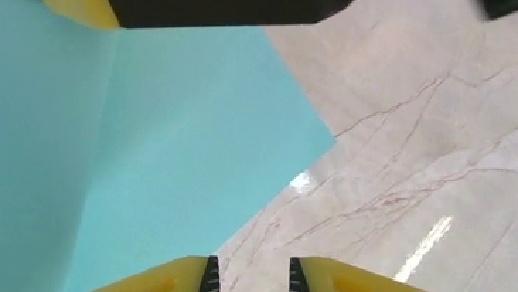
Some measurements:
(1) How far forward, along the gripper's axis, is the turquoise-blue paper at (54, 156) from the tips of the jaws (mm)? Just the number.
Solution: 35
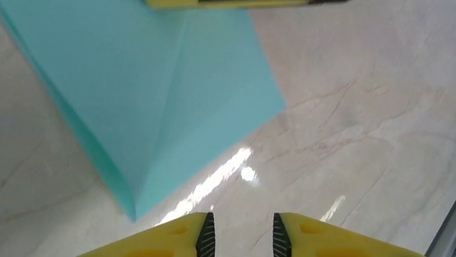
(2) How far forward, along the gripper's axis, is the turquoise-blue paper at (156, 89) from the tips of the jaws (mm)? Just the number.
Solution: 55
